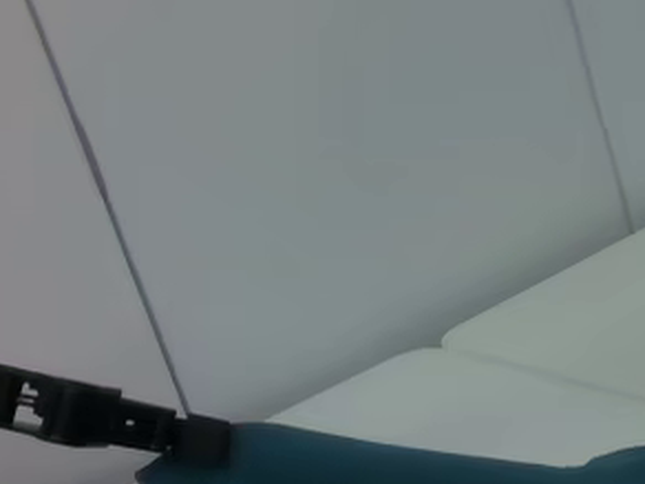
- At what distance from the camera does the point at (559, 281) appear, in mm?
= 995
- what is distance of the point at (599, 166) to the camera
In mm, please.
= 1044
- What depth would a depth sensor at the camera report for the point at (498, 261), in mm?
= 1017
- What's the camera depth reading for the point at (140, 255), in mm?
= 910
